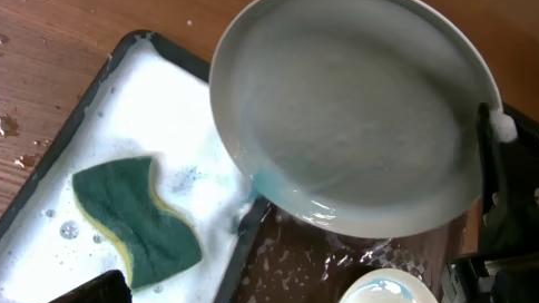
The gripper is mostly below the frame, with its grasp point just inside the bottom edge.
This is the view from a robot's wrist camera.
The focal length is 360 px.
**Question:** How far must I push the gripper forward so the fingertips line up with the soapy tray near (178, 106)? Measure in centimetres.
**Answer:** ~27.5 centimetres

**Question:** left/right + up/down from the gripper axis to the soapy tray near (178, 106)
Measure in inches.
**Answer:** Left by 5.2 inches; down by 1.4 inches

